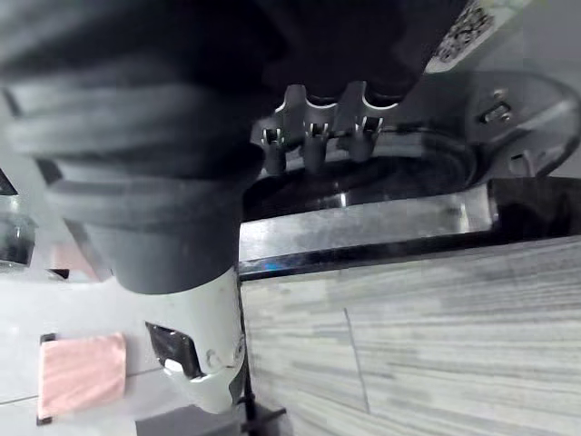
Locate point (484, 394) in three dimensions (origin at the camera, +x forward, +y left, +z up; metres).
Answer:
(0.586, -0.431, -0.355)

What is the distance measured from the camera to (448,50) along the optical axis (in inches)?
3.34

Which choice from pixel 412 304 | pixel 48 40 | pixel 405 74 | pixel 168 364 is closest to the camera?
pixel 48 40

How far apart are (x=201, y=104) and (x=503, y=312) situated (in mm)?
712

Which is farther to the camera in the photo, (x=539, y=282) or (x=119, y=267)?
(x=539, y=282)

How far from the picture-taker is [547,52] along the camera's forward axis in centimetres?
8.0

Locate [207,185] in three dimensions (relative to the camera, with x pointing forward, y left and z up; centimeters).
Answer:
(5.1, 1.4, 0.8)

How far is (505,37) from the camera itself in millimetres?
77

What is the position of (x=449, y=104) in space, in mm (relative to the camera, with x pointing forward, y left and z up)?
(103, -62, 47)

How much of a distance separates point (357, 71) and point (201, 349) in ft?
0.273

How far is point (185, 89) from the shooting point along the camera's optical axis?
4.0cm

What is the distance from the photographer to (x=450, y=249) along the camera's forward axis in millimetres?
145

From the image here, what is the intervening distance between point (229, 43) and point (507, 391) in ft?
2.567

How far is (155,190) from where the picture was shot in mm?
50

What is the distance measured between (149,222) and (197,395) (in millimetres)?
75

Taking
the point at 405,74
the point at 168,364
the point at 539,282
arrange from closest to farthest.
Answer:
the point at 405,74 → the point at 168,364 → the point at 539,282

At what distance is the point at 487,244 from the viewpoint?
5.40 inches

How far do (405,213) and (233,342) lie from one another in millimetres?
112

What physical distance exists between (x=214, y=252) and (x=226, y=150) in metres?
0.024

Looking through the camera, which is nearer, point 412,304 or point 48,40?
point 48,40

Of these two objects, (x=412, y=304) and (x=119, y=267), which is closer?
(x=119, y=267)

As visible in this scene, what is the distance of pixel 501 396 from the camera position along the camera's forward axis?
1.842 feet

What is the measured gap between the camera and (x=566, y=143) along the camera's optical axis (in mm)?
111
